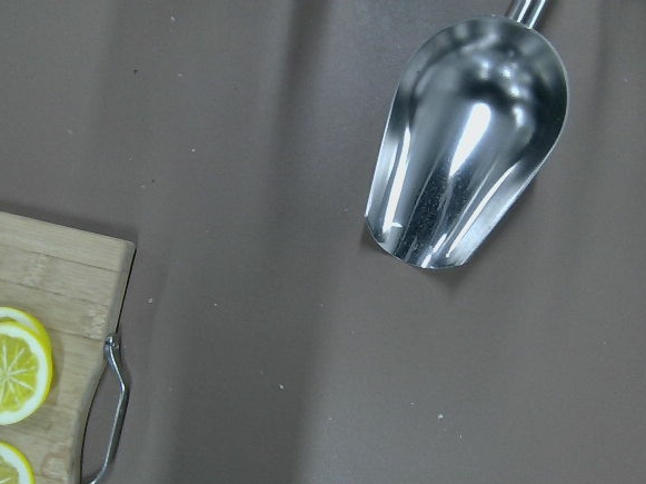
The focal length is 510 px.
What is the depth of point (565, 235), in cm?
32.4
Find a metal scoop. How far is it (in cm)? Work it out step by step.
Location: (479, 106)
Edge pixels: (392, 108), (549, 152)
Size in pixels = √((549 - 392)² + (152 - 108)²) = 163 px
Real size ≈ 9.4 cm
Distance from the camera = focal length × real size / size in pixels = 510 × 9.4 / 163 = 29.4 cm
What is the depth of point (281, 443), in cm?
32.5
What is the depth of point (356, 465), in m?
0.322
